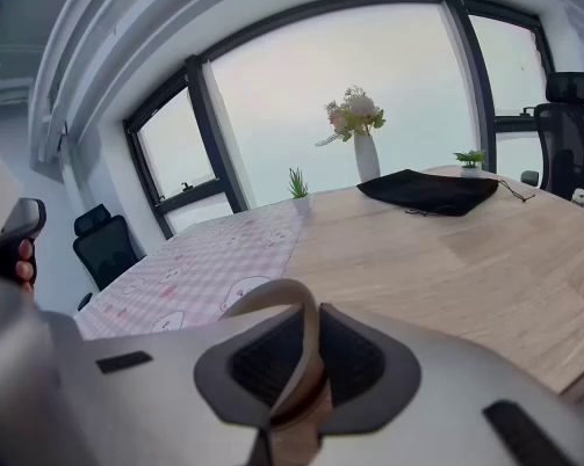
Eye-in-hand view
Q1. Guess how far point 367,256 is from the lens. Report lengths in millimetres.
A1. ~259 mm

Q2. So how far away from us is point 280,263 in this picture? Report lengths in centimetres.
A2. ~32.6 cm

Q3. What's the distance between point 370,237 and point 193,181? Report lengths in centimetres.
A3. ~142.4 cm

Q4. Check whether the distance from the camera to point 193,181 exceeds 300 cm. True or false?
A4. False

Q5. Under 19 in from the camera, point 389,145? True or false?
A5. False

